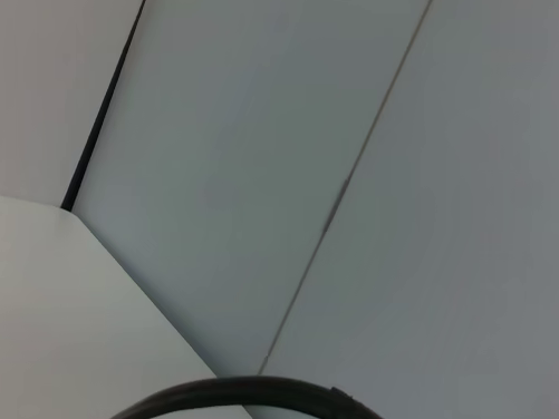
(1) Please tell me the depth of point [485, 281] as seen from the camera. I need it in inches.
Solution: I'd say 17.3 inches.
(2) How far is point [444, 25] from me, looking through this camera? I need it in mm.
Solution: About 488 millimeters from the camera.
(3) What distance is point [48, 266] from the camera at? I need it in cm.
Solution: The depth is 64.5 centimeters.
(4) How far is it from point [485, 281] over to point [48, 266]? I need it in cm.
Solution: About 40.9 centimeters apart.
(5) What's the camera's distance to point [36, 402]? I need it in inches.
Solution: 17.3 inches.
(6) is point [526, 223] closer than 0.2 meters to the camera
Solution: No.
